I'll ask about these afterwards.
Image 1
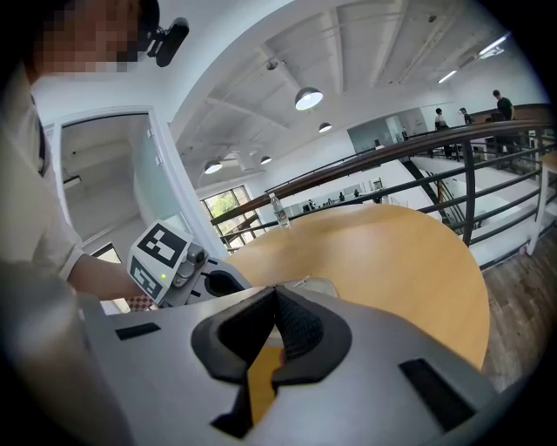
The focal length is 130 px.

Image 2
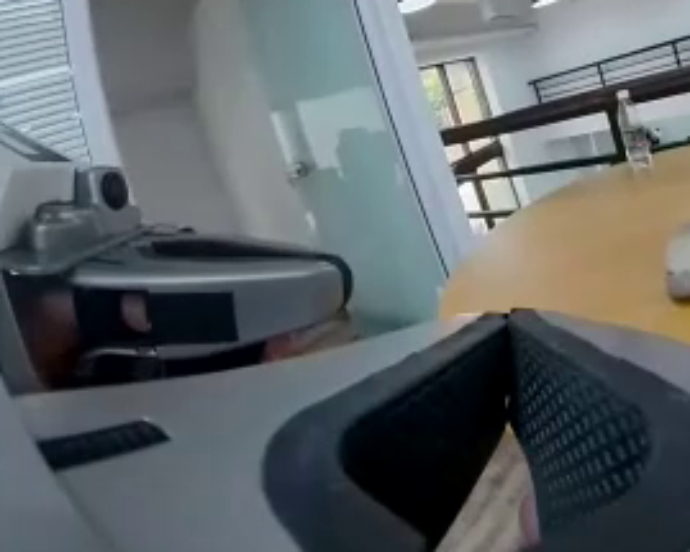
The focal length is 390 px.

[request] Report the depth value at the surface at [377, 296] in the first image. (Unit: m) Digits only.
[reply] 0.206
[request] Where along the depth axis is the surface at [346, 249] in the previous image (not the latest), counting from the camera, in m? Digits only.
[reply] 0.385
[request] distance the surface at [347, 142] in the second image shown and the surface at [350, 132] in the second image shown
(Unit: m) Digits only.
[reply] 0.051
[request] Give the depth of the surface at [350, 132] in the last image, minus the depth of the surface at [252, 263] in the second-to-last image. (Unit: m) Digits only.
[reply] 1.002
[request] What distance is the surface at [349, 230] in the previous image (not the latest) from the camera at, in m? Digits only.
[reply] 0.473
